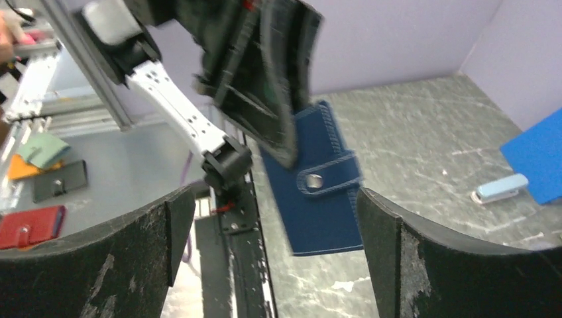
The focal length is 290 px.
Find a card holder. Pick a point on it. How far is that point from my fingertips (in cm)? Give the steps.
Where the fingertips would meet: pixel (275, 193), depth ≈ 14.9 cm
Card holder: pixel (315, 189), depth ≈ 20.1 cm
Forward = object depth - fingertip depth = 20.1 - 14.9 = 5.2 cm
Right of the fingertips ≈ 2.6 cm
Down from the fingertips ≈ 0.3 cm
Straight-line distance = √(forward² + right² + down²) = √(5.2² + 2.6² + 0.3²) = 5.8 cm
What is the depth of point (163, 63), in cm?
67.1
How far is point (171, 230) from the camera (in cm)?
11.9
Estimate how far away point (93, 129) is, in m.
0.746
